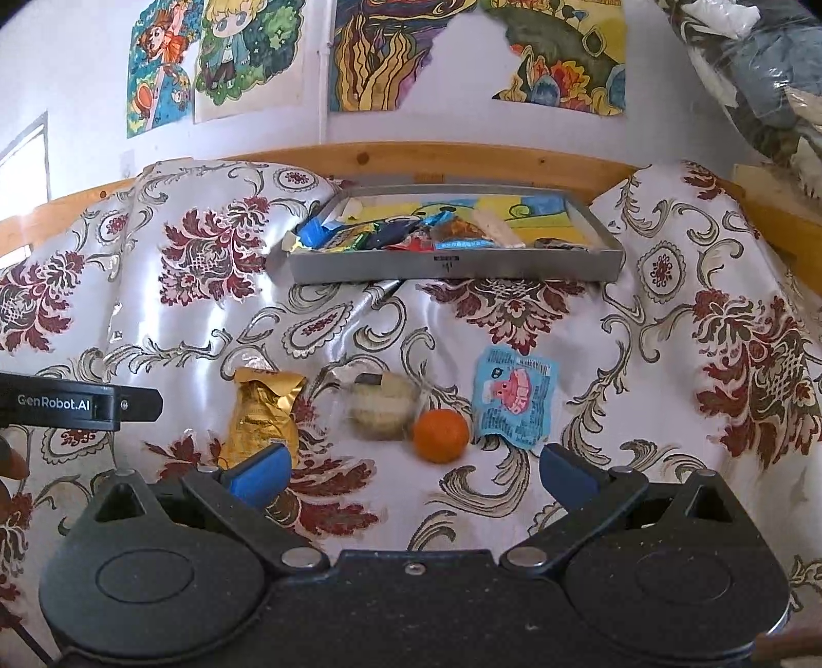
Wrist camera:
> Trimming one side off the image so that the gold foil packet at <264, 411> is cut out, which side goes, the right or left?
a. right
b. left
b.
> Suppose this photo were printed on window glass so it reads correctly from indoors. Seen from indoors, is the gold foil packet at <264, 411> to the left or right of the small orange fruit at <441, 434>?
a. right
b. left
b.
